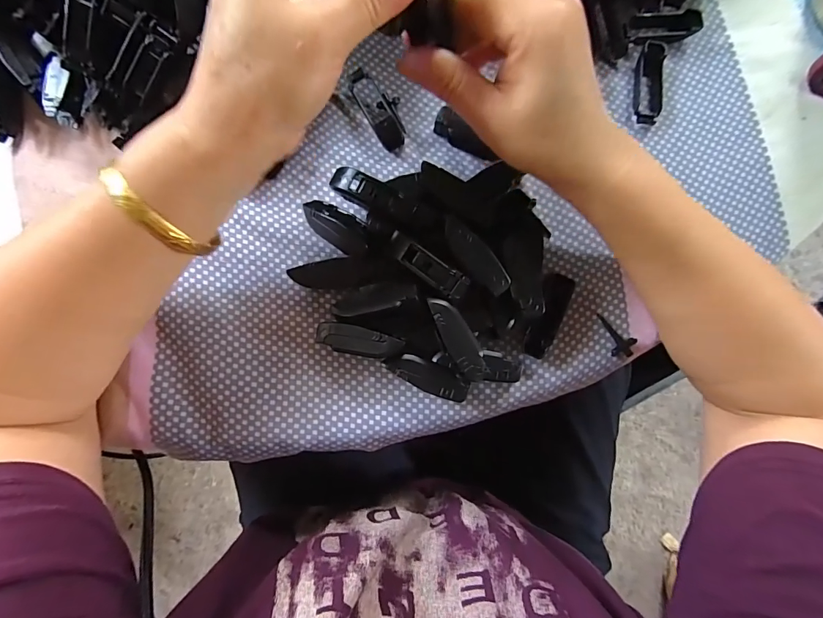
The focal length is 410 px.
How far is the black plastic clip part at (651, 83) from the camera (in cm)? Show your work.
Endpoints: (651, 40), (645, 125)
True size ≈ 5.9 cm
Size in pixels = √((651 − 645)² + (125 − 40)²) = 85 px
Distance from the camera = focal length × true size / size in pixels = 410 × 5.9 / 85 = 28.5 cm
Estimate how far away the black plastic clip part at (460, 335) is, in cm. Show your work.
Endpoints: (434, 298), (478, 381)
True size ≈ 5.4 cm
Size in pixels = √((478 − 434)² + (381 − 298)²) = 94 px
Distance from the camera = focal length × true size / size in pixels = 410 × 5.4 / 94 = 23.6 cm
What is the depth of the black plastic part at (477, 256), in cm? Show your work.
Endpoints: (446, 218), (504, 292)
True size ≈ 5.4 cm
Size in pixels = √((504 − 446)² + (292 − 218)²) = 94 px
Distance from the camera = focal length × true size / size in pixels = 410 × 5.4 / 94 = 23.6 cm
